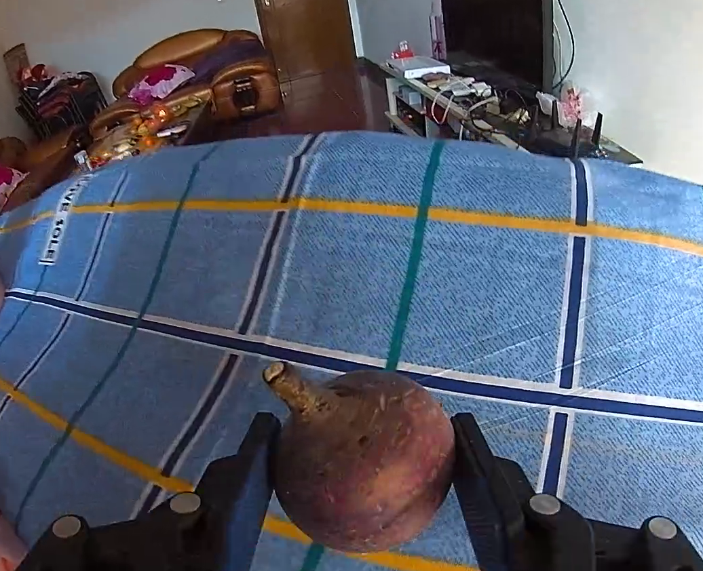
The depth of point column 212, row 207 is 24 cm.
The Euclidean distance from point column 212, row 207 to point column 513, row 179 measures 17 cm.
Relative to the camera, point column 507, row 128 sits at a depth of 115 cm.
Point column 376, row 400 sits 9 cm from the camera.
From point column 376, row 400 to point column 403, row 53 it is 231 cm.
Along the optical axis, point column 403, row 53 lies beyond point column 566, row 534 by 194 cm.
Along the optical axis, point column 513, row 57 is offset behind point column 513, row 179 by 106 cm.
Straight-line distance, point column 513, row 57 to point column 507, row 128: 37 cm.
